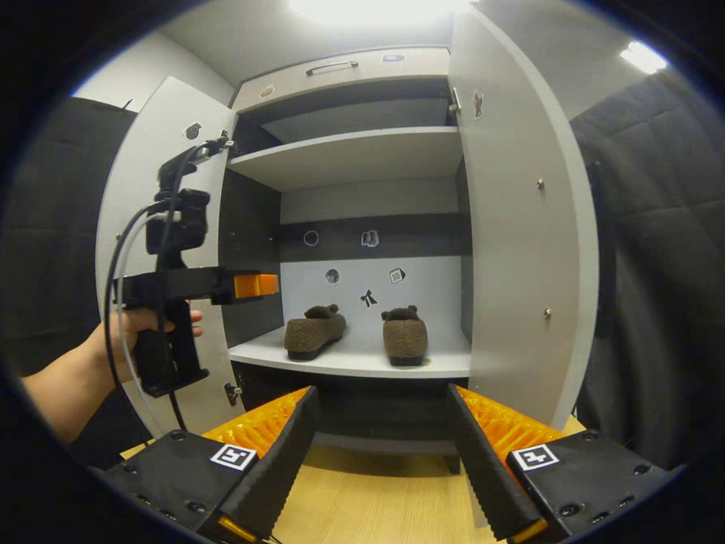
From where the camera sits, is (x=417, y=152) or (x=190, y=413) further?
(x=417, y=152)

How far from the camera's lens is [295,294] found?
0.76m

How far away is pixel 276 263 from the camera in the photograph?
2.454 feet

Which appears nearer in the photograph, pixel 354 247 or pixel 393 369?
pixel 393 369

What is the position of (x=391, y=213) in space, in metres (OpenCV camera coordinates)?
(0.080, -0.186, 0.710)

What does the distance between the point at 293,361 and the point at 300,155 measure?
472mm

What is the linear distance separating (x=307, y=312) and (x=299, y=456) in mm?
491

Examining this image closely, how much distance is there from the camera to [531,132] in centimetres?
13.7

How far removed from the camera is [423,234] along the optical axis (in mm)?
692

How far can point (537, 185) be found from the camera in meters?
0.15

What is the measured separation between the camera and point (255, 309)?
623mm

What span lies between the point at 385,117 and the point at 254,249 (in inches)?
20.77

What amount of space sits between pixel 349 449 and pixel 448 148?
71.7 centimetres

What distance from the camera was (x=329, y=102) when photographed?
0.50 m

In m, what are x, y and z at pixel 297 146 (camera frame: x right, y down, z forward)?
(-0.135, -0.285, 0.457)

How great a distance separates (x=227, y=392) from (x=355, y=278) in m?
0.47

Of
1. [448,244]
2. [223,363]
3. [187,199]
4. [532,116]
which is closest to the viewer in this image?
[532,116]

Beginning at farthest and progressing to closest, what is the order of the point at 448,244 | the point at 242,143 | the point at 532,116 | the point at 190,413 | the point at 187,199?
the point at 448,244
the point at 242,143
the point at 190,413
the point at 187,199
the point at 532,116

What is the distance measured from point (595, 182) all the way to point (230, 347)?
4.569ft

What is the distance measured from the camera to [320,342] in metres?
0.49

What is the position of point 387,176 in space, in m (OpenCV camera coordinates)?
(0.065, -0.299, 0.675)

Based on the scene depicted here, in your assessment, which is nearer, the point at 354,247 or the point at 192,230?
the point at 192,230

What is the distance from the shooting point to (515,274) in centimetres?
21.0
